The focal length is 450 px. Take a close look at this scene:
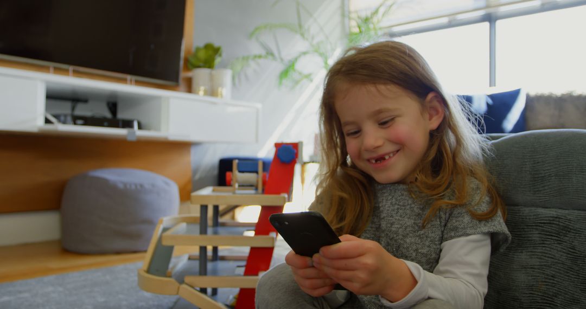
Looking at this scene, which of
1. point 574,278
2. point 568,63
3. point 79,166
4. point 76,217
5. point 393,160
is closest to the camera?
point 574,278

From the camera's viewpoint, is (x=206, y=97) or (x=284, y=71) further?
(x=284, y=71)

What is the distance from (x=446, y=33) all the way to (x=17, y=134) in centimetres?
298

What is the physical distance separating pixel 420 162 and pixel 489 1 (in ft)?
9.59

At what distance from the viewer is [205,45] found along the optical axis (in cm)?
273

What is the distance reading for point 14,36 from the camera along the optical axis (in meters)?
1.94

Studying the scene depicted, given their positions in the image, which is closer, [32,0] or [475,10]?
[32,0]

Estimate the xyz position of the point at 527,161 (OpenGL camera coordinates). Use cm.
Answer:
(37, -1, -70)

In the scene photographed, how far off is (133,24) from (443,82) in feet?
6.40

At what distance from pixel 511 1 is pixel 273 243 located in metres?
2.82

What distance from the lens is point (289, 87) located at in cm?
339

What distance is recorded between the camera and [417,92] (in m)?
0.75

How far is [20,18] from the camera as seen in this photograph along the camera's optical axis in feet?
6.37

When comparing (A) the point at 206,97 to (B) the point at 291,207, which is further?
(B) the point at 291,207

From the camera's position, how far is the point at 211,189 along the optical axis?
1.33 metres

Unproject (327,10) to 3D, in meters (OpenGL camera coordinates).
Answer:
(0.29, 1.19, -3.70)

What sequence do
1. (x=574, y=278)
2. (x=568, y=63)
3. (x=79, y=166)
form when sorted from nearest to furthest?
(x=574, y=278) → (x=79, y=166) → (x=568, y=63)

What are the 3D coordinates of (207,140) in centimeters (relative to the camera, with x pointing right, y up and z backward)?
(-48, 8, -251)

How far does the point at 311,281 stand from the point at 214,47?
2325 millimetres

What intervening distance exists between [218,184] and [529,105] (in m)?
1.99

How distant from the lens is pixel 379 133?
717mm

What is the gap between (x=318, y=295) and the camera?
1.99 feet

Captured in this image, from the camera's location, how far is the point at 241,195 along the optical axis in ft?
3.67
